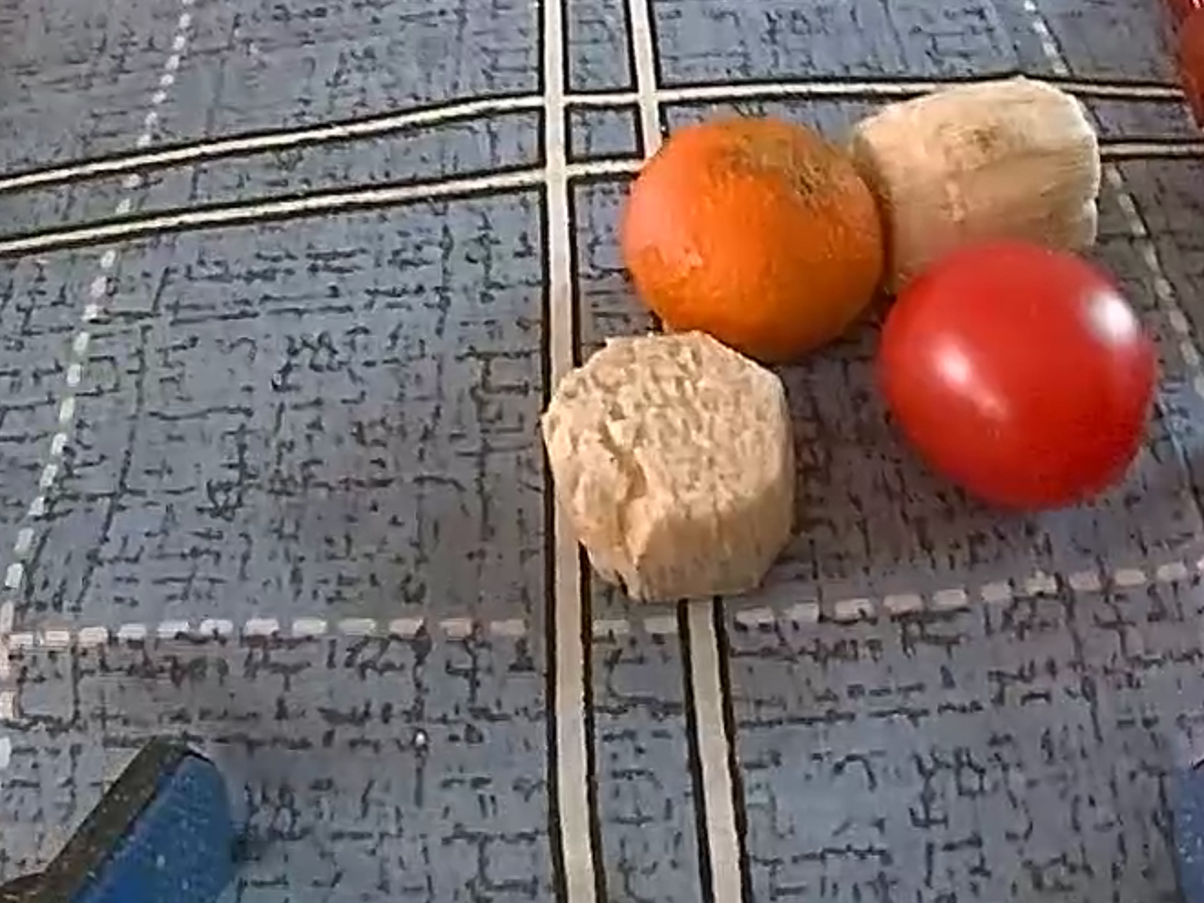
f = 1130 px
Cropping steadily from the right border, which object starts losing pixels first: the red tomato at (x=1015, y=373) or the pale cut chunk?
The red tomato.
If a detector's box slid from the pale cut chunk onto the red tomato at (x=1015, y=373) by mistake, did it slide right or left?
Right.
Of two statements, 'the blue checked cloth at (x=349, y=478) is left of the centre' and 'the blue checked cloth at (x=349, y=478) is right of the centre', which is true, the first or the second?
The first.
